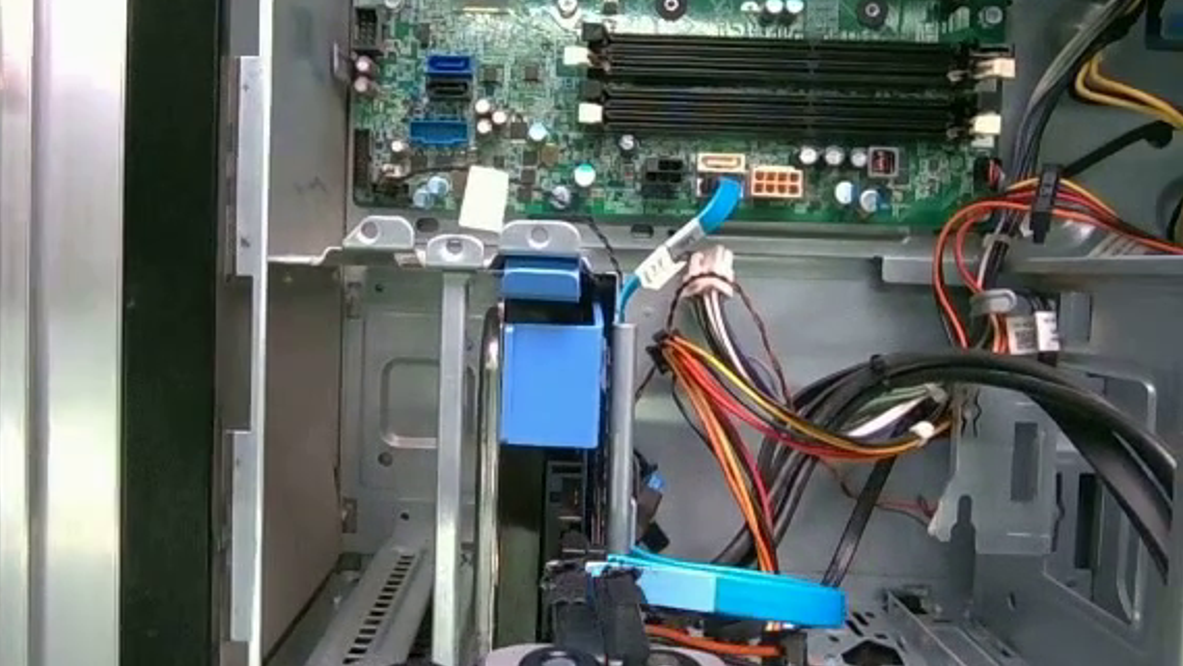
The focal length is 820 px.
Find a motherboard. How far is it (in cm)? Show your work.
Position in the image: (615, 9)
Opposite edges: (356, 0), (1008, 10)
Apparent span = sqrt((1008 - 356)**2 + (10 - 0)**2) = 652 px
Physical span ~ 24.6 cm
Distance from the camera = focal length * physical span / apparent span = 820 * 24.6 / 652 = 30.9 cm
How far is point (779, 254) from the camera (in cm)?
32.0
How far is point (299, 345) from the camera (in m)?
0.28
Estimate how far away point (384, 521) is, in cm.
33.6
